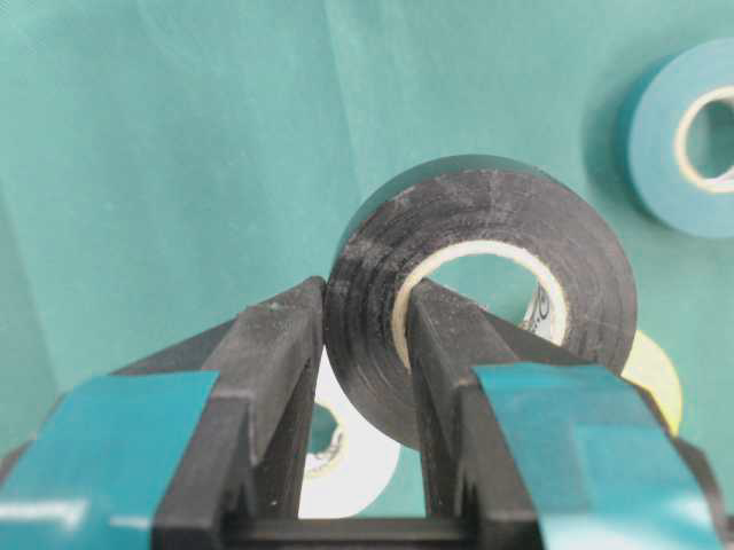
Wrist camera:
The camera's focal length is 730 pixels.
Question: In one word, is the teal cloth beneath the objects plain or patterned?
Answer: Plain

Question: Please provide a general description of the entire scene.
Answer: A gripper with dark jaws and teal patches is positioned over a teal cloth, with one jaw tip at the hole of a black roll of tape. A blue roll lies to the upper right, while a white roll and a partly hidden yellow object lie beneath the gripper and the black roll.

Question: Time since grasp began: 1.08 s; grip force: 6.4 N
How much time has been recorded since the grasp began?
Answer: 1.08 s

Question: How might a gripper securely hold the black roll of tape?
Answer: Pinch its ring wall, one jaw inside the hole.

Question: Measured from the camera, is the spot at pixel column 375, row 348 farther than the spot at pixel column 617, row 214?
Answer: Nope

